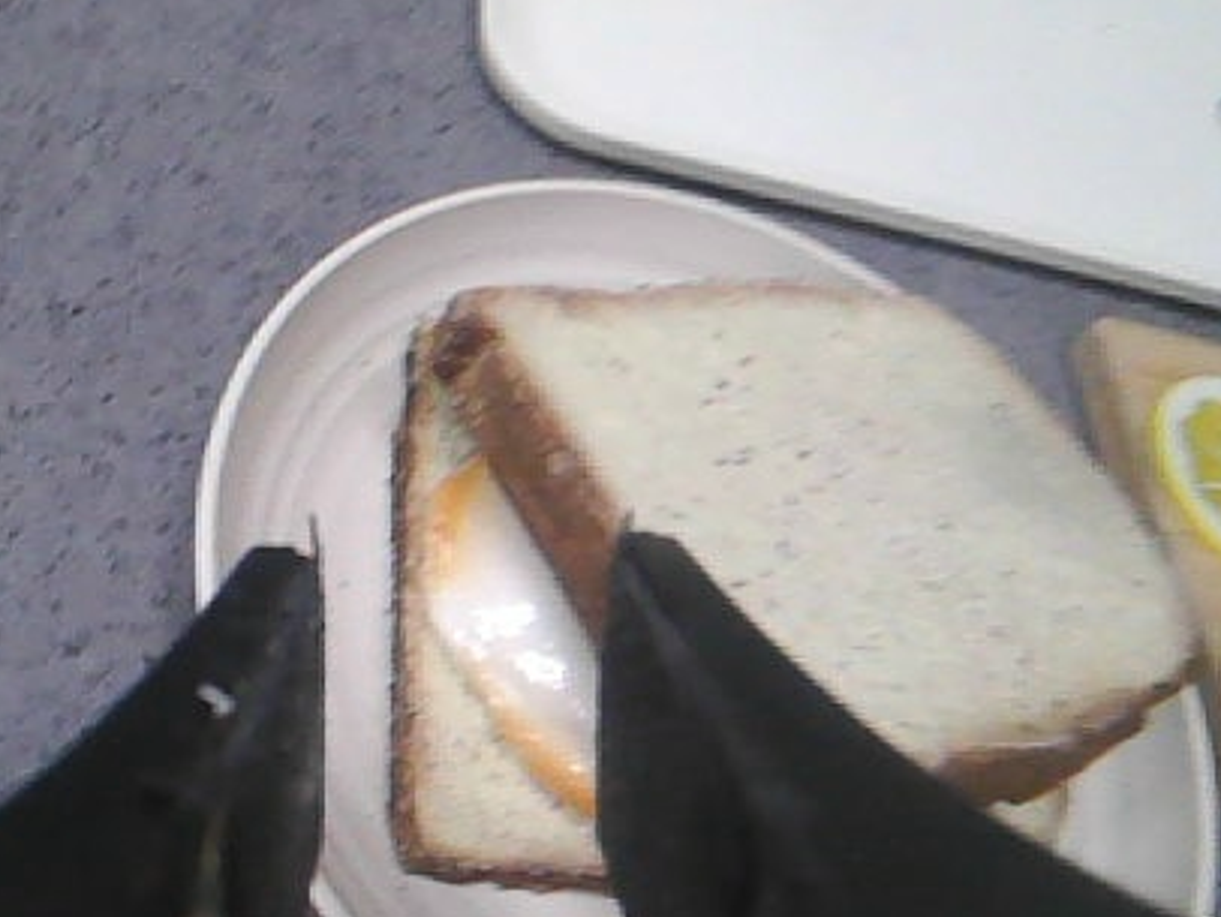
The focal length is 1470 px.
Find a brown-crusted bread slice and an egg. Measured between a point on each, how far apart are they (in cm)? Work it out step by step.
Brown-crusted bread slice: at (855, 464), depth ≈ 27.6 cm
Egg: at (500, 611), depth ≈ 25.8 cm
Difference across the image ≈ 7.1 cm
Depth difference = 27.6 - 25.8 = 1.8 cm
Straight-line distance = sqrt(difference across the image^2 + depth difference^2) = sqrt(7.1^2 + 1.8^2) = 7.3 cm
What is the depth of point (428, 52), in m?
0.378
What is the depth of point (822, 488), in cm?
26.7
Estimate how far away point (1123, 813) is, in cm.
28.6
